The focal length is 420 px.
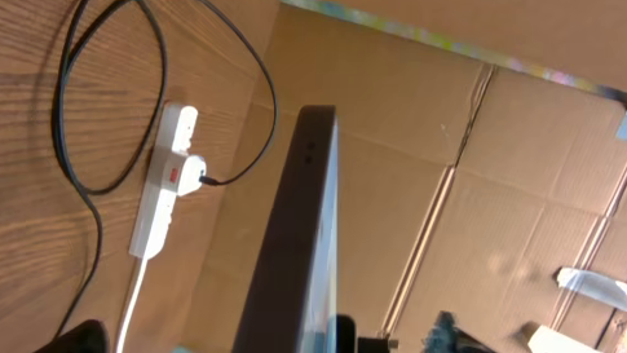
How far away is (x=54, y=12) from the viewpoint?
283 millimetres

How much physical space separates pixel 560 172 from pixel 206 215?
0.69 meters

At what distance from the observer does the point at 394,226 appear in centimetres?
88.8

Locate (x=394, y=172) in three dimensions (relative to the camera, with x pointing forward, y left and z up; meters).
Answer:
(0.880, -0.164, 0.007)

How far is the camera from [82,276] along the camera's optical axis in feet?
1.40

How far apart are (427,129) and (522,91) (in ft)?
0.61

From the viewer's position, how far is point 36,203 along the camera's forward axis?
323mm

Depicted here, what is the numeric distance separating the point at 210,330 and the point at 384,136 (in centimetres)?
58.9

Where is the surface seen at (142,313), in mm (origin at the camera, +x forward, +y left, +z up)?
(640, 273, -220)

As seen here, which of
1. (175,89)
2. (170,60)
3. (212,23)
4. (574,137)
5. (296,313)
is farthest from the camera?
(574,137)

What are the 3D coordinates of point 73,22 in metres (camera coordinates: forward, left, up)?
(0.294, 0.175, 0.112)

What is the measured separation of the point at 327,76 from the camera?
0.88 meters

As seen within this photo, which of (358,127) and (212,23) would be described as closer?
(212,23)

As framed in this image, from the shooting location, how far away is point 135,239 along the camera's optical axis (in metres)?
0.52

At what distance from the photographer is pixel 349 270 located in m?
0.91

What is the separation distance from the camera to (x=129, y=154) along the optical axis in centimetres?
45.3

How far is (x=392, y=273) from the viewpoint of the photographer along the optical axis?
89.7 cm

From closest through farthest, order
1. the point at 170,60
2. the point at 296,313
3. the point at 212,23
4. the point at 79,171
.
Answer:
1. the point at 296,313
2. the point at 79,171
3. the point at 170,60
4. the point at 212,23

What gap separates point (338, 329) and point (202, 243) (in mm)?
680

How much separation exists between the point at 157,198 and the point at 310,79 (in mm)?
479

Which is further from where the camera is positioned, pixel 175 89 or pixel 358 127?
pixel 358 127

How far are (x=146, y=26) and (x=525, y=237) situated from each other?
2.587ft
